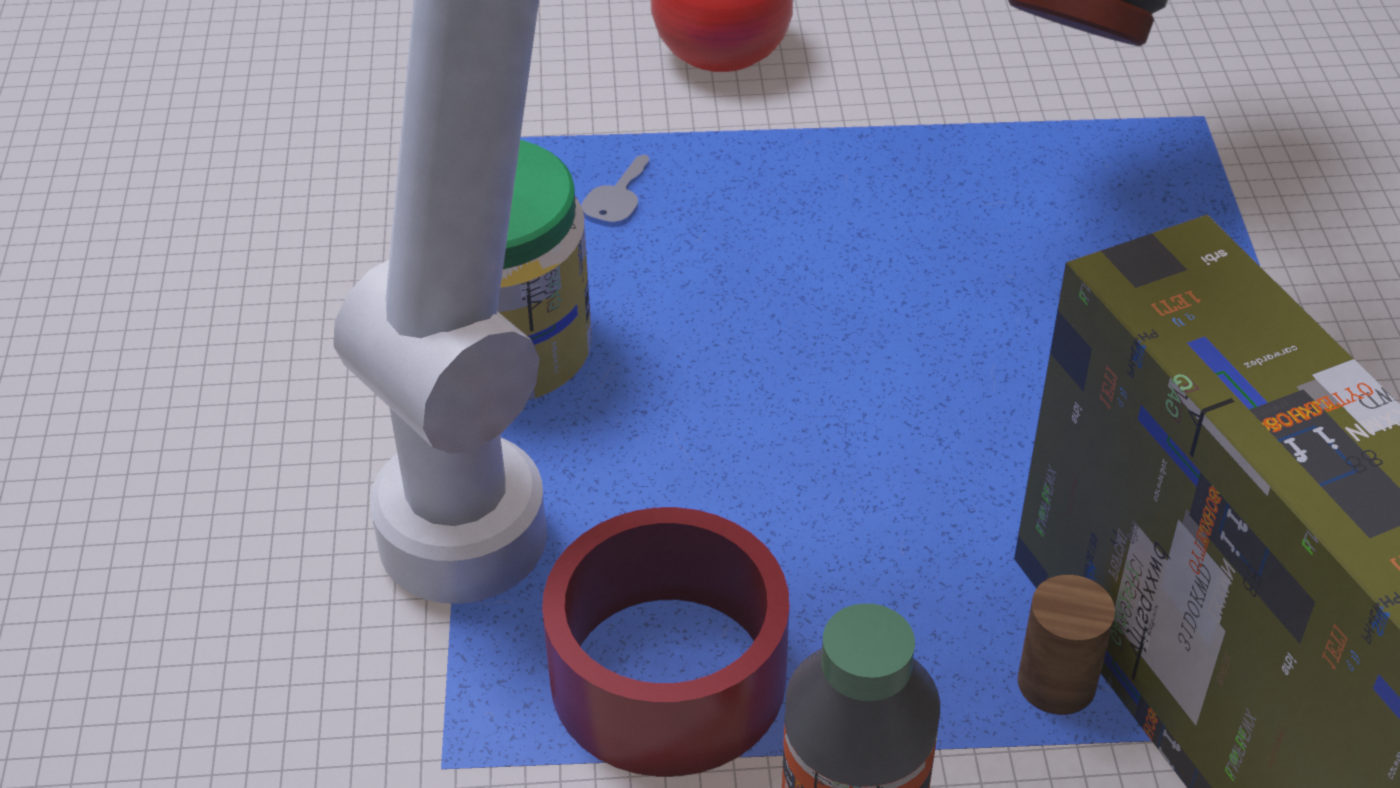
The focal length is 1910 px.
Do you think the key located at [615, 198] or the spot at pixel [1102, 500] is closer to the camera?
the spot at pixel [1102, 500]
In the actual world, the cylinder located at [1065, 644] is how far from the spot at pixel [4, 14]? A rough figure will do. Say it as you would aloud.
seven hundred eight millimetres
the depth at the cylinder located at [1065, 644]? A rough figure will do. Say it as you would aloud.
seven hundred six millimetres
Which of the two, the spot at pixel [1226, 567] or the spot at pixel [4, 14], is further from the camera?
the spot at pixel [4, 14]
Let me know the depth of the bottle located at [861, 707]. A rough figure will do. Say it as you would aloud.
six hundred twenty-three millimetres
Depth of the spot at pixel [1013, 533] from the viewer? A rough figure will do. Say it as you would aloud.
eight hundred one millimetres
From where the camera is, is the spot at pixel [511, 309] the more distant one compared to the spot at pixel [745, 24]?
no
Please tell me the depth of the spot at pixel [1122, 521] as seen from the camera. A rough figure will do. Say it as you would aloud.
six hundred ninety-four millimetres
